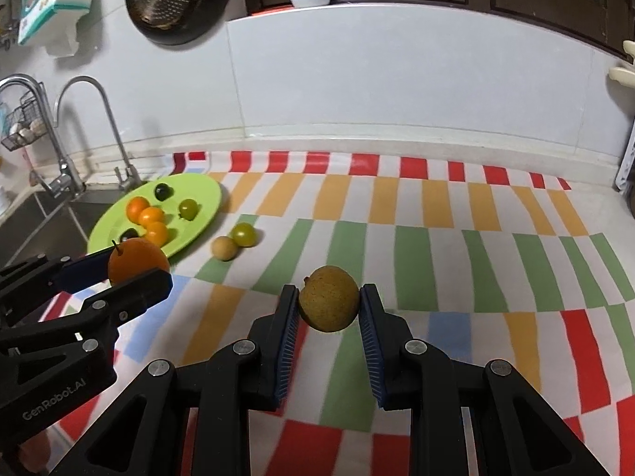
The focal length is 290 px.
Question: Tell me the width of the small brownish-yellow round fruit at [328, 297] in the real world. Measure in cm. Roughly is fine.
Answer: 2 centimetres

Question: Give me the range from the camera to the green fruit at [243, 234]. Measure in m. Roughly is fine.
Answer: 0.30 metres

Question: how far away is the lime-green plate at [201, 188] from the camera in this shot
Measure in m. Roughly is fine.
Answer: 0.40 metres

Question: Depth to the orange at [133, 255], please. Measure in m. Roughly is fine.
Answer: 0.13 metres

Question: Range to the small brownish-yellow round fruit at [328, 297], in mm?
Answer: 103 millimetres

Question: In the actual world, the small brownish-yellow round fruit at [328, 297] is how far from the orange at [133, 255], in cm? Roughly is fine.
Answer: 11 centimetres

